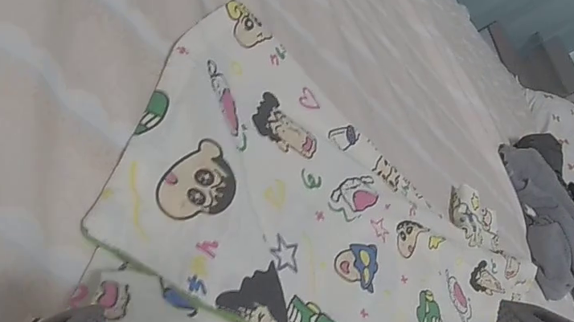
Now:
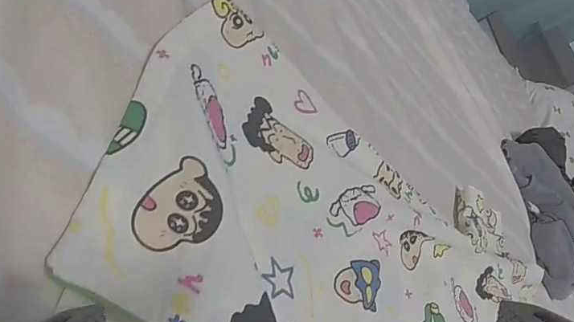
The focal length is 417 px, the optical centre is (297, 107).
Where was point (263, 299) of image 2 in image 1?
[270, 267]
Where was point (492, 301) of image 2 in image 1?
[485, 294]
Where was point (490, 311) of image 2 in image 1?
[485, 304]
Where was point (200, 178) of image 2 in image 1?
[216, 158]
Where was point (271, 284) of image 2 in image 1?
[277, 257]
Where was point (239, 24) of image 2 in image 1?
[250, 26]
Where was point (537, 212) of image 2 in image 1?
[533, 215]
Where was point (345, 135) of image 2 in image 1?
[345, 130]
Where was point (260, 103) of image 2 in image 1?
[269, 98]
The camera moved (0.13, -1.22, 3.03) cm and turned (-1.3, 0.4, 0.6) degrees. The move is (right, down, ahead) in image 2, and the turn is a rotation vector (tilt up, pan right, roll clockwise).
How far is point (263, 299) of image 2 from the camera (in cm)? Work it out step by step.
In image 1: (270, 267)
Lens distortion: too large to triangulate
Depth ≈ 20.4 cm
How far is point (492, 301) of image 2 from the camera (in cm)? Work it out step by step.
In image 1: (485, 294)
Lens distortion: too large to triangulate
Depth ≈ 43.5 cm
